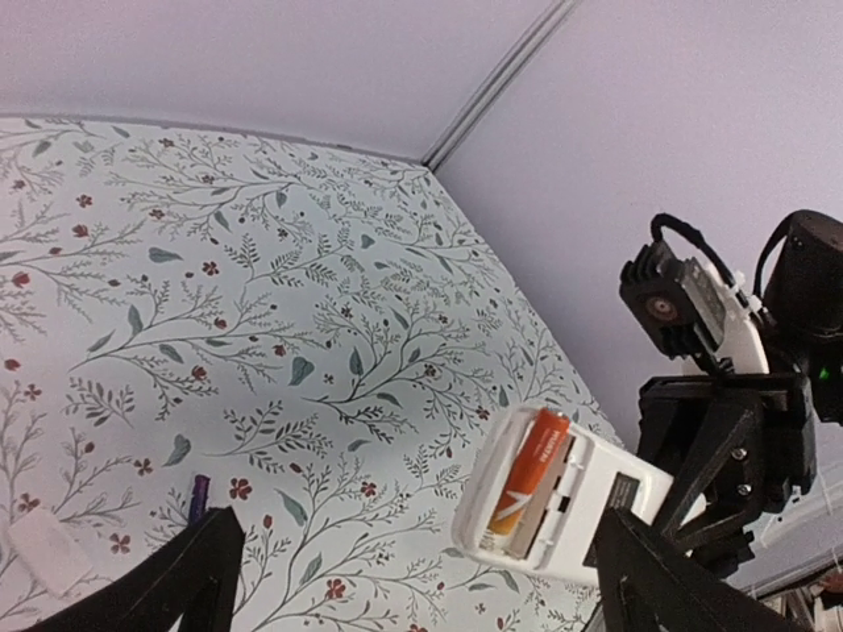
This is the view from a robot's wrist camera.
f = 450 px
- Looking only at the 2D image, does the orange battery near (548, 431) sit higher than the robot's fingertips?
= yes
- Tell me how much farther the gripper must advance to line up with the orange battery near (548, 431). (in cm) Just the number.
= 4.1
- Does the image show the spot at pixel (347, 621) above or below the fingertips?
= below
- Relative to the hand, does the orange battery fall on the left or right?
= right
